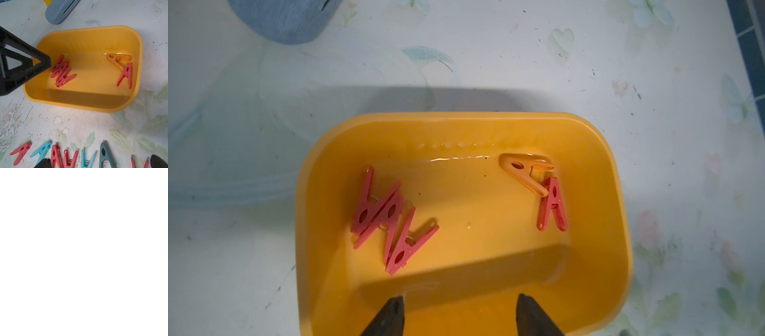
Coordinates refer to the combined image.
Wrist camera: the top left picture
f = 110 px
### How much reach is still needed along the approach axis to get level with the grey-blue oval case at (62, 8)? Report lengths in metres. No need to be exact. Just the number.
0.36

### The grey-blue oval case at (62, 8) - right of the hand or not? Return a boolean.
false

